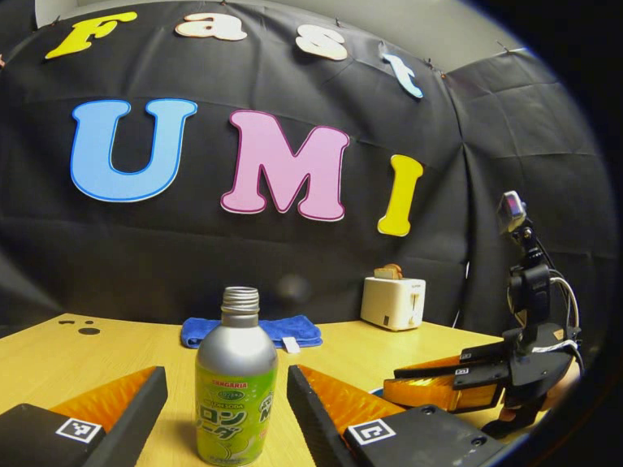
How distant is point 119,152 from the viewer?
0.47 meters

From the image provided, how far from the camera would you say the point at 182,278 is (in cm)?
56.2

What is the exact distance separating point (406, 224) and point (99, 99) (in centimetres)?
105.2

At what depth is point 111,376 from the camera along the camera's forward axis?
23.9cm

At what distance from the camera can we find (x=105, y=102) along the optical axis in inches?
17.33

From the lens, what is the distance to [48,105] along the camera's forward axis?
0.35 m

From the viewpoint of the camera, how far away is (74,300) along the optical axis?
431mm

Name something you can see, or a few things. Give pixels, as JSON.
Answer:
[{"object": "water bottle", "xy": [235, 388]}]

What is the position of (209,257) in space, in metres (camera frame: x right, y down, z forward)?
(-0.243, 0.063, 0.592)

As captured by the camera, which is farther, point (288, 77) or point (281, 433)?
point (288, 77)

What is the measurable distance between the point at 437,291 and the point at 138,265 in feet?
3.62

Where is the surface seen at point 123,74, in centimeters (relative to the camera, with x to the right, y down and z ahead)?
(-45.8, -52.8, 45.5)

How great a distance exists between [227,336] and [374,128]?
884 mm

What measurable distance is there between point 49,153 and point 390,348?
101.7cm

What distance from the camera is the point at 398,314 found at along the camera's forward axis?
76.3cm

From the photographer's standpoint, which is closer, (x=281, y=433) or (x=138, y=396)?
(x=138, y=396)

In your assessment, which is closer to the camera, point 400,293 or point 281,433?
point 281,433

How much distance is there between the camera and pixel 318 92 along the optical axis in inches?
28.83
